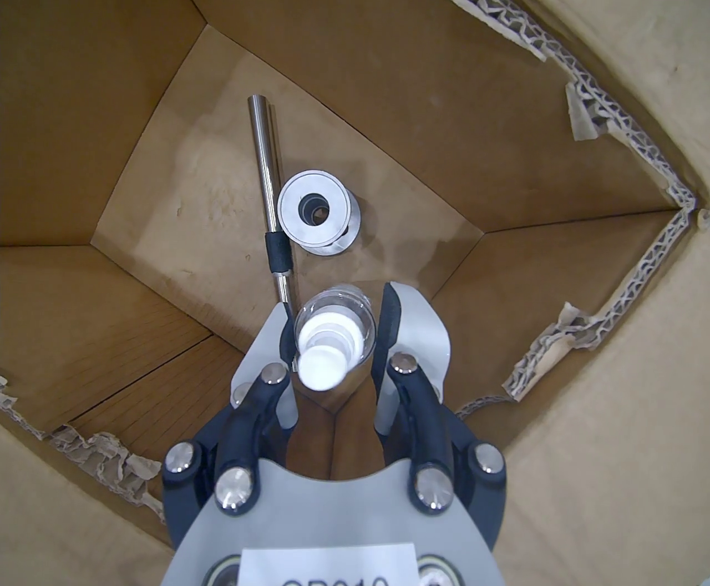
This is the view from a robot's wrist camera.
The box seen at (554, 183) lies at roughly 0.119m from the camera.
The camera is separated from the metal rod seen at (263, 156) by 0.216m.
Relative to the camera, the point at (475, 232) sits at a depth of 0.235m.
The camera sees the point at (579, 564) at a depth of 0.105m.
